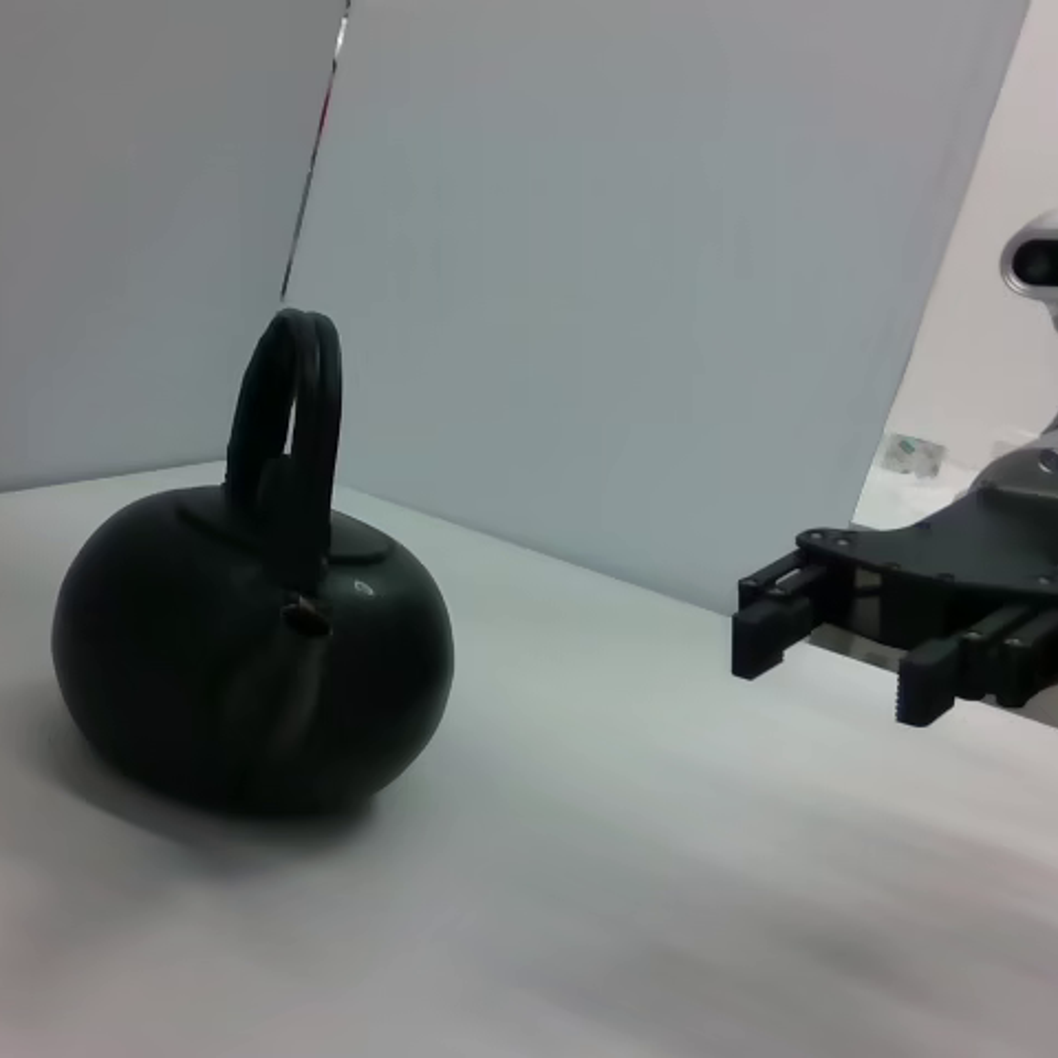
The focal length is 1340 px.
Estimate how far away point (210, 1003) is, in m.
0.327
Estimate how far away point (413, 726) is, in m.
0.415
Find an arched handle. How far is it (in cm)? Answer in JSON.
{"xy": [283, 490], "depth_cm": 39.3}
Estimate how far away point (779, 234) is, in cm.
79.0
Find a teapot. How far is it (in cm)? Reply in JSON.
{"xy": [252, 640], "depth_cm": 38.1}
